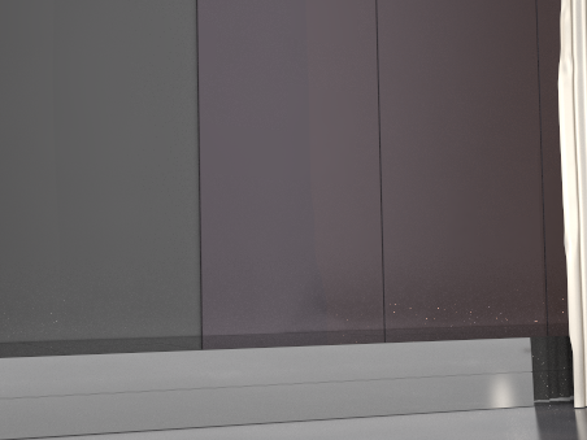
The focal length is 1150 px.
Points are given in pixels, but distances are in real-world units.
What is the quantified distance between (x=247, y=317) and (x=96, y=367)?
144 cm

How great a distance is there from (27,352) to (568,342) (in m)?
2.38

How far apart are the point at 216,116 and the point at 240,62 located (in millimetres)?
303

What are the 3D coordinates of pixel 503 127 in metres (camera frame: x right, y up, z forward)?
(1.13, 0.50, 6.34)

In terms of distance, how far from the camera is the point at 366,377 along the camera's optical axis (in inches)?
188

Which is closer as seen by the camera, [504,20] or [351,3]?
[351,3]

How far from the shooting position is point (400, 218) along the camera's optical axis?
19.8ft

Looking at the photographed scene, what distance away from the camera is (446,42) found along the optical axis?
6.22 m

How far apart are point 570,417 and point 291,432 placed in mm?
1191

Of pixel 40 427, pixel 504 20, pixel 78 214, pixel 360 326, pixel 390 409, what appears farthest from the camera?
pixel 504 20

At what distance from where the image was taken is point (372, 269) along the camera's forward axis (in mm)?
5961

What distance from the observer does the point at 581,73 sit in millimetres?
5134

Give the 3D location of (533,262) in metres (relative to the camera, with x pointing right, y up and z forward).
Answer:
(1.30, -0.23, 6.37)

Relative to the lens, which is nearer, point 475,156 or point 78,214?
point 78,214

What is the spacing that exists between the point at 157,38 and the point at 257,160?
779 millimetres

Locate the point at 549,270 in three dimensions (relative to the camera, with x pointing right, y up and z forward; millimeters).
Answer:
(1396, -276, 6414)

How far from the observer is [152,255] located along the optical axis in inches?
217

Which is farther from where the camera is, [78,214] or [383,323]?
[383,323]

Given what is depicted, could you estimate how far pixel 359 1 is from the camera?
6.01m

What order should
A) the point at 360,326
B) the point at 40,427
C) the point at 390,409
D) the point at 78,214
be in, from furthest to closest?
the point at 360,326 > the point at 78,214 > the point at 390,409 > the point at 40,427

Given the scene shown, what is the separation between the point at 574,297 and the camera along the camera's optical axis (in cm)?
504

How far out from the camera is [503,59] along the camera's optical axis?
636cm

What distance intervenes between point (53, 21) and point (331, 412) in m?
2.24
